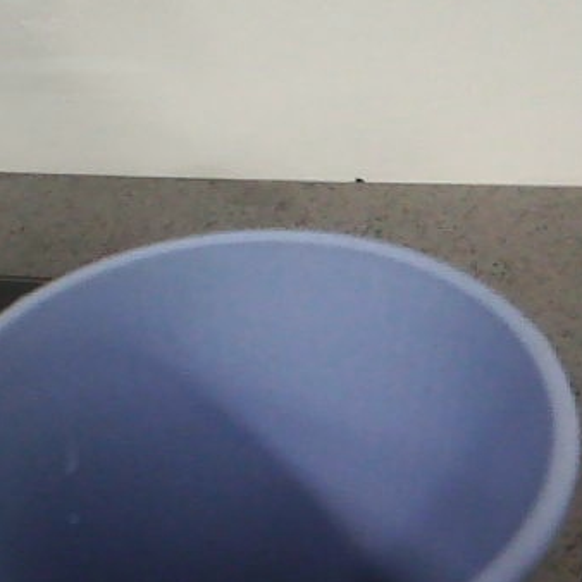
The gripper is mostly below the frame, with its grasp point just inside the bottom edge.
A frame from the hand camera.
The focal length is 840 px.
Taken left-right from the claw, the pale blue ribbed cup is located 0.8cm to the left.
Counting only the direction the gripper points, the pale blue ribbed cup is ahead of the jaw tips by 3.0cm.
